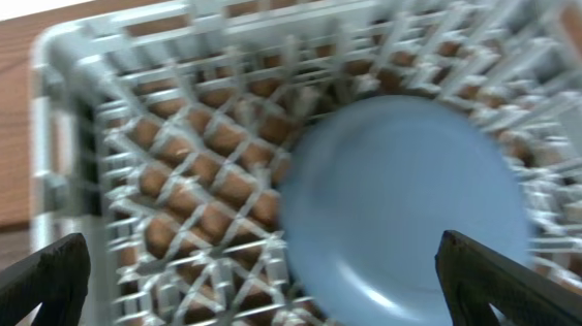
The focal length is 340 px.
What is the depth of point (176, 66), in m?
0.293
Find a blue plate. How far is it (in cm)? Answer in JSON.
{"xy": [399, 176], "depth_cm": 24.2}
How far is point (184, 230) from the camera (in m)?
0.317
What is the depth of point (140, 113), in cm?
34.7
